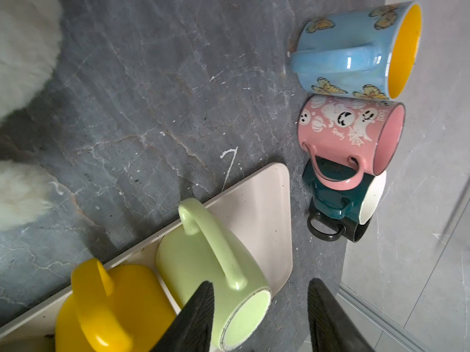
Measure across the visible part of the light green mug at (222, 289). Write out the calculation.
True size ≈ 11.5 cm
Edges: (173, 230), (255, 329)
Size in the image = sqrt((255 - 173)^2 + (329 - 230)^2) = 129 px
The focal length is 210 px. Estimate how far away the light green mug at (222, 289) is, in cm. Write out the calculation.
Depth = focal length * true size / size in the image = 210 * 11.5 / 129 = 18.7 cm
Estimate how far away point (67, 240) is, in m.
0.16
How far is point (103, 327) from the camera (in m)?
0.12
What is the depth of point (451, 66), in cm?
37.9
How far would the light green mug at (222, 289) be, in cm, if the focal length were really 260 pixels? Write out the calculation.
Depth = focal length * true size / size in the image = 260 * 11.5 / 129 = 23.2 cm
